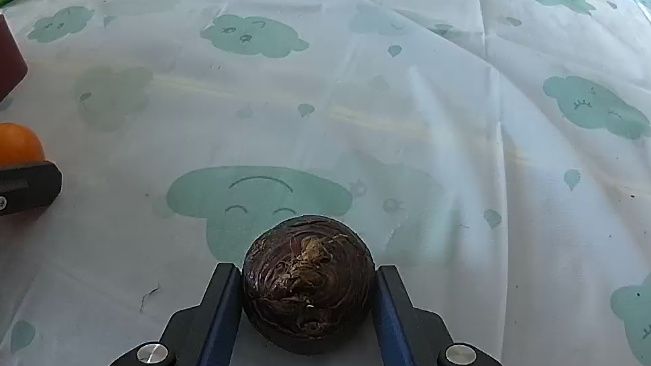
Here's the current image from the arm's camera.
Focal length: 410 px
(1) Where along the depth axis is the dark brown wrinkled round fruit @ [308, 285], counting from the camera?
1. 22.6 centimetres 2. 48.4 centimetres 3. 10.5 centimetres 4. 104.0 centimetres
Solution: 3
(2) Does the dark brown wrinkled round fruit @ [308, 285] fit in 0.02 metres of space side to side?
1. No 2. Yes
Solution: 1
